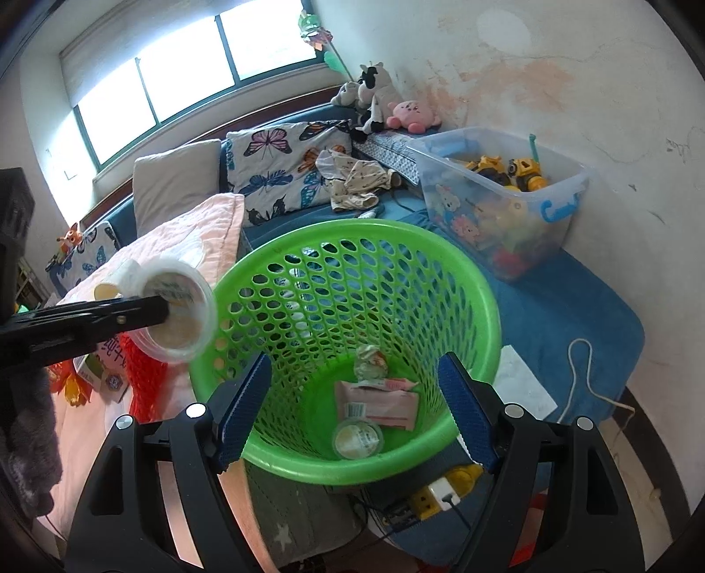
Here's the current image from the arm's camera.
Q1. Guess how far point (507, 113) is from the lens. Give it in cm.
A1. 58.4 cm from the camera.

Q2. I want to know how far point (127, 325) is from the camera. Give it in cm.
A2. I'd say 11.9 cm.

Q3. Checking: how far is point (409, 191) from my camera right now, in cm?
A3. The camera is 96.8 cm from point (409, 191).

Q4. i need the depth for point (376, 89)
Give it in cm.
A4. 96.1 cm.

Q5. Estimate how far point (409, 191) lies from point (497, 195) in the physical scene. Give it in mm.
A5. It's about 532 mm.

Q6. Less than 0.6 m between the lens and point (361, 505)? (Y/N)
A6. Y

